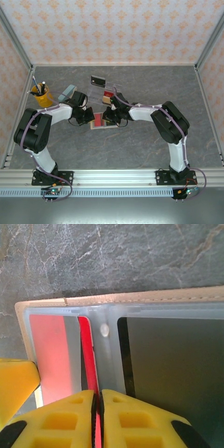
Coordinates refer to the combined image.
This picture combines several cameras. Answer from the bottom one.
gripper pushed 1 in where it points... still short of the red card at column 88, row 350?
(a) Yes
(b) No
(b) No
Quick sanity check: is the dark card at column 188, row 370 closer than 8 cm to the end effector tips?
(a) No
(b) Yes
(b) Yes
